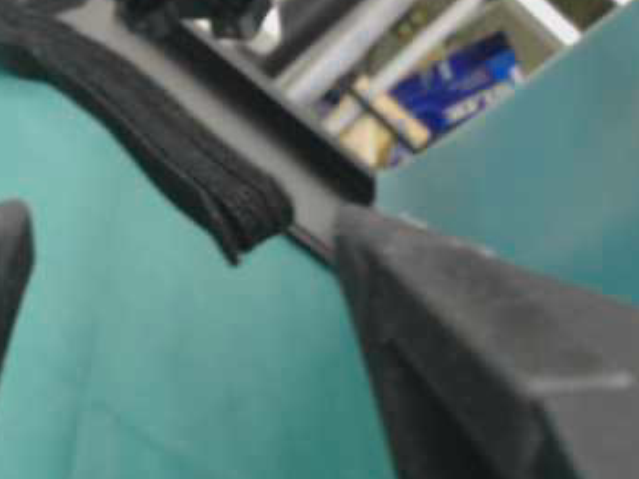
Quick check: how far is the spot at (x=123, y=384) from the spot at (x=384, y=130)? In inches, please. Just the number. 104.2
Not the pixel distance, the real one: how far is the spot at (x=408, y=59) from the spot at (x=364, y=4)? In inches, please. Just the number. 16.9
the depth at the spot at (x=298, y=306)? In inches, please. Just the number. 30.2
Is the spot at (x=123, y=384) or the spot at (x=408, y=59) the nearer one? spot at (x=123, y=384)
